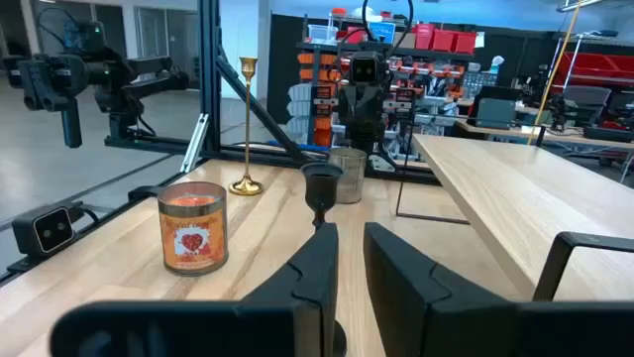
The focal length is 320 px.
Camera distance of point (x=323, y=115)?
274.3 centimetres.
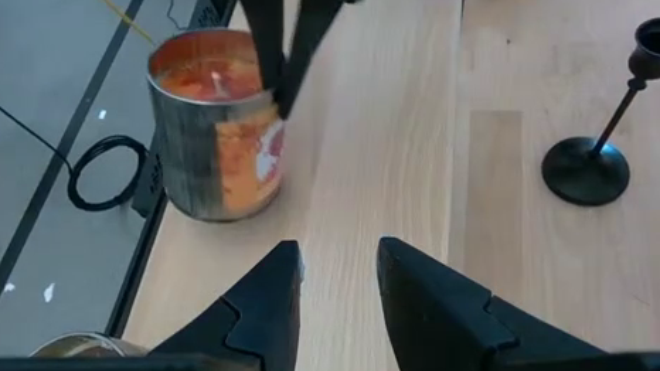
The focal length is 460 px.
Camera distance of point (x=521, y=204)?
43.2 centimetres.
